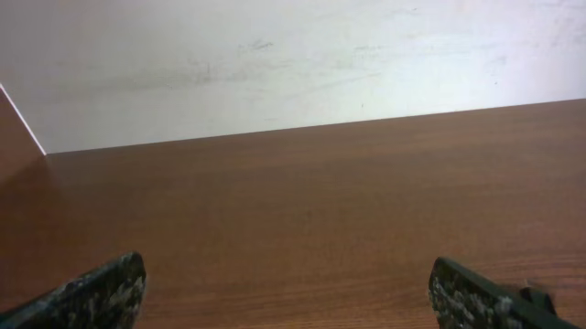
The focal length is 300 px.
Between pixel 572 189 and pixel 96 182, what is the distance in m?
0.709

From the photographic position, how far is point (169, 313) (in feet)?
0.917

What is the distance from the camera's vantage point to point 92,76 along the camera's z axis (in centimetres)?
57.3

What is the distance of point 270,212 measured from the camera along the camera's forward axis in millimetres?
394

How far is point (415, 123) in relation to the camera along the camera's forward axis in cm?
58.4

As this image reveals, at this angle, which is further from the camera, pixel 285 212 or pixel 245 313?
pixel 285 212

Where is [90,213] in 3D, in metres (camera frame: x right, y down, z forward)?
(-0.302, 0.071, 0.437)

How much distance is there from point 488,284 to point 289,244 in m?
0.279

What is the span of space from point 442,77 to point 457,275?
1.936 feet

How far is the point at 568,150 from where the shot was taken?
0.446 meters

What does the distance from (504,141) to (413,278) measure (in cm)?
34.4

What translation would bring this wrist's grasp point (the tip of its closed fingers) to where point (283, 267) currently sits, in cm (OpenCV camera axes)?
(-1.0, 7.4, 21.7)

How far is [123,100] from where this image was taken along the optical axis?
1.961 ft

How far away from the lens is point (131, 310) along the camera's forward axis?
86 mm

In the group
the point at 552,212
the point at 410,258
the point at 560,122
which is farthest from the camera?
the point at 560,122

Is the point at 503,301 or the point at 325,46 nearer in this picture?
the point at 503,301

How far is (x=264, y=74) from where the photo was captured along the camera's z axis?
57.5 cm

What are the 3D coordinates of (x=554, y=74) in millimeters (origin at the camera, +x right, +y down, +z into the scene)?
(511, -178, 577)

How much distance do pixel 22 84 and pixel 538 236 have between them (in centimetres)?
86.9

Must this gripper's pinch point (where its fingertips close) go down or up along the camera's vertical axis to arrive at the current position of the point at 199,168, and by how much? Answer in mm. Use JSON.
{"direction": "up", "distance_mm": 28}

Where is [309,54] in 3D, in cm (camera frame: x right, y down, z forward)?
(2.9, -20.9, 55.7)

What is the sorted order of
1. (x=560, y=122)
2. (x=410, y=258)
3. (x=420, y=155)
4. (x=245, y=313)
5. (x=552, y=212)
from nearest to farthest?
(x=245, y=313) < (x=410, y=258) < (x=552, y=212) < (x=420, y=155) < (x=560, y=122)

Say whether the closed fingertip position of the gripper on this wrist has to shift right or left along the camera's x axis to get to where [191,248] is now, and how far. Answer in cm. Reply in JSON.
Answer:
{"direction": "left", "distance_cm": 12.0}

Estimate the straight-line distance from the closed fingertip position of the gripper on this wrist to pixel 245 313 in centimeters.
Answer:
20.8

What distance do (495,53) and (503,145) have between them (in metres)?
0.202

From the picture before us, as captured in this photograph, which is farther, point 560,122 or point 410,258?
point 560,122

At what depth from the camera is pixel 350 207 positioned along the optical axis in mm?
384
